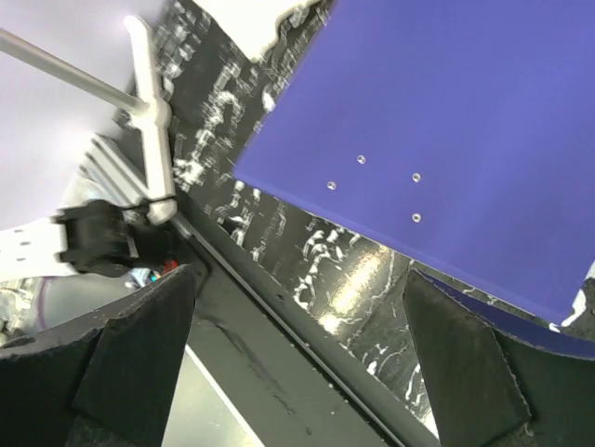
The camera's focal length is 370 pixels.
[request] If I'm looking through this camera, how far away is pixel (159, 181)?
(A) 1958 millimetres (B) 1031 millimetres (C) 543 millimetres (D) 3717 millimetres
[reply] C
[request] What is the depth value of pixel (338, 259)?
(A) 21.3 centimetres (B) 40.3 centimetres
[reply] B
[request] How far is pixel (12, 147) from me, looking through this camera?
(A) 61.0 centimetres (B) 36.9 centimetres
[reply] A
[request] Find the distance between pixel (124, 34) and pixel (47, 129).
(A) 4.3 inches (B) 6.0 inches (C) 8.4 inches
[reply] C
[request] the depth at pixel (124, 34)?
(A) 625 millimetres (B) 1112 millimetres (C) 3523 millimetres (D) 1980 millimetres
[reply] A
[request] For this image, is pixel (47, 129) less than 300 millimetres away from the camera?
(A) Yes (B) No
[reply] B
